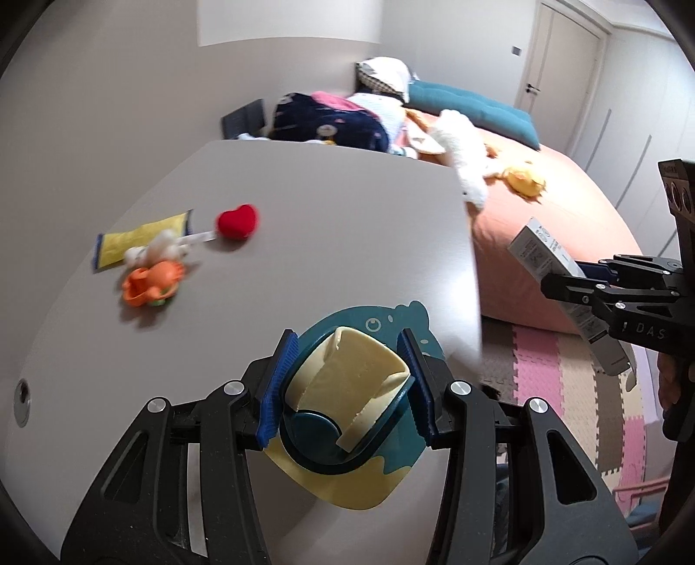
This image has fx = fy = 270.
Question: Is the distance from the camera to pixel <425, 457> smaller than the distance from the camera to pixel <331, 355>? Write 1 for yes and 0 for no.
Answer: 0

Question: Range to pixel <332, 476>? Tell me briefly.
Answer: Estimated at 88 mm.

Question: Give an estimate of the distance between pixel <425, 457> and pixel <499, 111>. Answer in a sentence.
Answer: I get 2149 mm.

